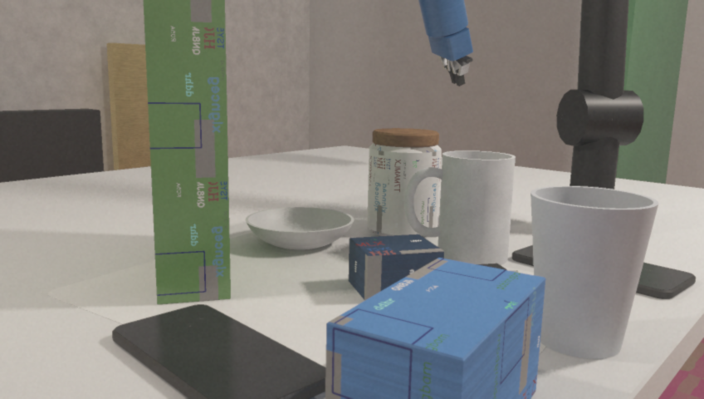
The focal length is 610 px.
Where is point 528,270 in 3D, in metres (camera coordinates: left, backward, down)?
(-0.169, -0.584, 0.068)

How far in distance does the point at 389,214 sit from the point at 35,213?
0.456 meters

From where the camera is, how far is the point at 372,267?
1.588 feet

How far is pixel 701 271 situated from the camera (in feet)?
1.943

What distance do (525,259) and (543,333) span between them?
19.0 centimetres

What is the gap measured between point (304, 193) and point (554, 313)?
22.95 inches

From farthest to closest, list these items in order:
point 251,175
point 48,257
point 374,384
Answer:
point 251,175 > point 48,257 > point 374,384

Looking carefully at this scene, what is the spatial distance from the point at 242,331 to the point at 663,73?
1.576 metres

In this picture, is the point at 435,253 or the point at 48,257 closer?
the point at 435,253

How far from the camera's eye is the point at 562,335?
404 mm

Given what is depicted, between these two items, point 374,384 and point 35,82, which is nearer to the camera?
point 374,384

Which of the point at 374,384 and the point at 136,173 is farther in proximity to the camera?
the point at 136,173

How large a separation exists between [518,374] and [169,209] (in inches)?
11.14

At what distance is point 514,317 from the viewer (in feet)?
0.970

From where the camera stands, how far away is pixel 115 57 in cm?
272.1

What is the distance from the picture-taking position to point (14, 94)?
252.8 cm

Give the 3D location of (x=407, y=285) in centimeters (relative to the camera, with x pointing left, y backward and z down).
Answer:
(-2.9, -32.3, 4.6)

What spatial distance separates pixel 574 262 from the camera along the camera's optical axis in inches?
15.17

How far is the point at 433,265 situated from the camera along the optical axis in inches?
14.11

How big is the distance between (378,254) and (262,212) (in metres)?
0.238

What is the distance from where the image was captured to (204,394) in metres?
0.330

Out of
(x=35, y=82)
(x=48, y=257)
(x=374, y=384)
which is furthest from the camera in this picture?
(x=35, y=82)

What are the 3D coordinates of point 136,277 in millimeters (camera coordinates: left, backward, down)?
(192, -541, 69)
